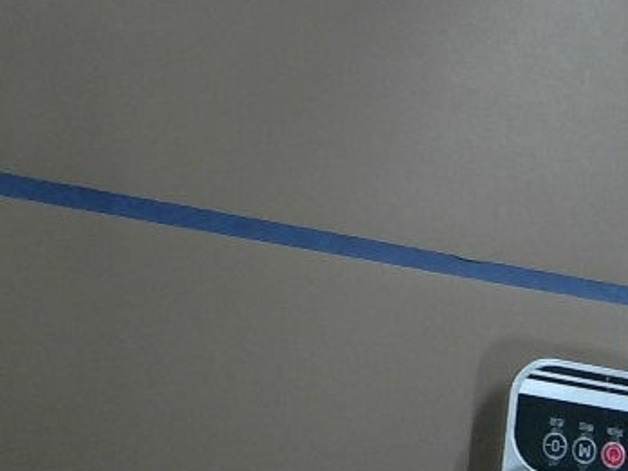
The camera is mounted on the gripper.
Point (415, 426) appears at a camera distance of 38.8 centimeters.
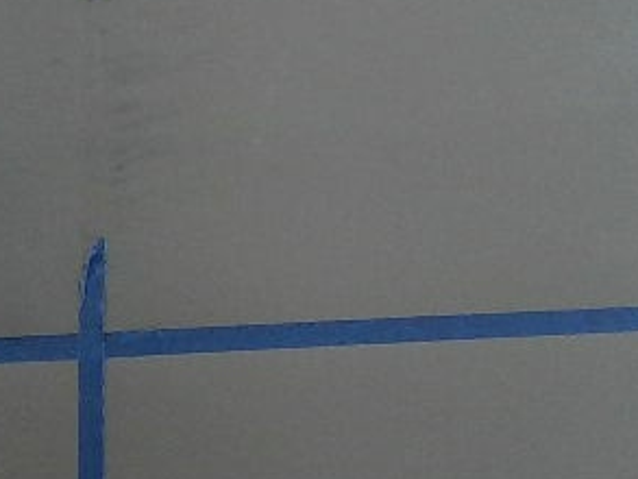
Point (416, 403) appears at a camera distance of 39.4 centimeters.
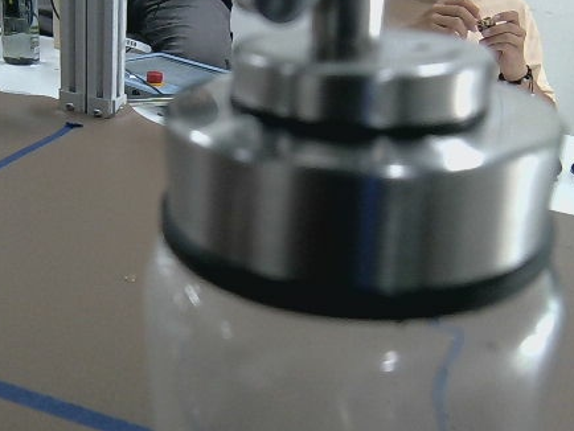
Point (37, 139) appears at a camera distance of 59.1 centimeters.
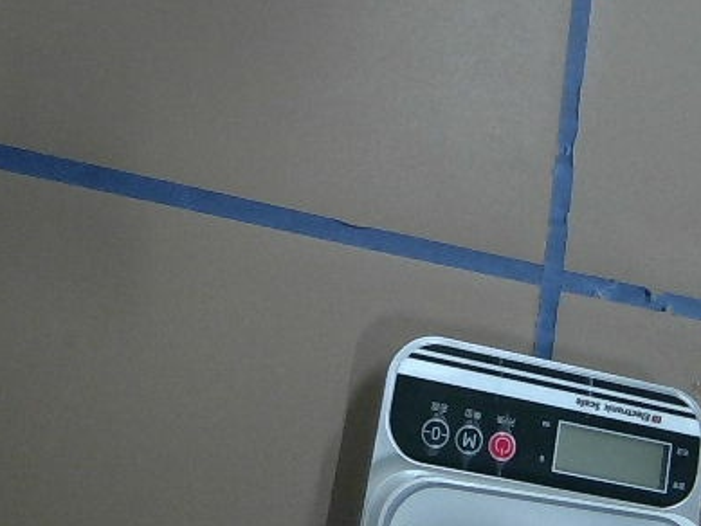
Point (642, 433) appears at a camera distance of 35.7 centimeters.
